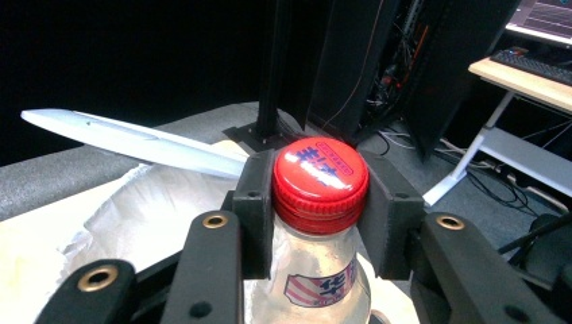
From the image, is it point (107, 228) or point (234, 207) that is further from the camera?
point (107, 228)

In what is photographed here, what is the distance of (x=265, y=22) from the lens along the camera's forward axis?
4.804ft

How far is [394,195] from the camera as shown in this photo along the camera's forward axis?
2.96 inches

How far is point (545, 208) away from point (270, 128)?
167.4 cm

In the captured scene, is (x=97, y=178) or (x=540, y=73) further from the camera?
(x=97, y=178)

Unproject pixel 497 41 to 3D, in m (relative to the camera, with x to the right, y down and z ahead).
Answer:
(0.894, -0.509, 1.228)

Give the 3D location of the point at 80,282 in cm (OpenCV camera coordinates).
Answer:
(-3.7, 2.2, 5.2)

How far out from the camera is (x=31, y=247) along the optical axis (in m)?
0.503

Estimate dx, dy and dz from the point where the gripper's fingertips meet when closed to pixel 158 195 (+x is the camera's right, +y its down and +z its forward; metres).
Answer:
(-0.170, 0.036, 0.259)

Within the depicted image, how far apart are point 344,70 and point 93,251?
56.66 inches

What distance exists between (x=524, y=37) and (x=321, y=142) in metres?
1.723

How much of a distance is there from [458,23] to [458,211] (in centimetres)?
99.4

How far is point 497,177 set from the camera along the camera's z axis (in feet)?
6.084

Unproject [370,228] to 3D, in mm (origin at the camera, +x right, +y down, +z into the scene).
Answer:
(25, 20, 87)

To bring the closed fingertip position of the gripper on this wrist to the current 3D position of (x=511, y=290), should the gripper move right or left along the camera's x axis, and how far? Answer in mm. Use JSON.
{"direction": "right", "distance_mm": 30}

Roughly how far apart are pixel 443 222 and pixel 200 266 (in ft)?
0.183

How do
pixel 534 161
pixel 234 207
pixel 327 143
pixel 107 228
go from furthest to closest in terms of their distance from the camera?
1. pixel 534 161
2. pixel 107 228
3. pixel 327 143
4. pixel 234 207

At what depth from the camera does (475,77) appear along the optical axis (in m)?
1.331

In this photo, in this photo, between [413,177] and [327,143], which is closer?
[327,143]

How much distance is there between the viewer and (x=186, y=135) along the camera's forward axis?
1.726 metres

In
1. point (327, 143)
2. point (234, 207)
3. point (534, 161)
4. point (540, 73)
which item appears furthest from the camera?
point (534, 161)

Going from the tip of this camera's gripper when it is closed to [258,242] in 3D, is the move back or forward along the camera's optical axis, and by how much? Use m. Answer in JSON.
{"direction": "back", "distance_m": 0.036}

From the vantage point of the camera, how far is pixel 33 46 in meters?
1.057

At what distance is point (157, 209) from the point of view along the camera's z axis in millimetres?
382

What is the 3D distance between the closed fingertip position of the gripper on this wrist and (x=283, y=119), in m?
1.757

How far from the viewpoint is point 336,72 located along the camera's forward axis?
155.4cm

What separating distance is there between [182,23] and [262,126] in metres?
0.721
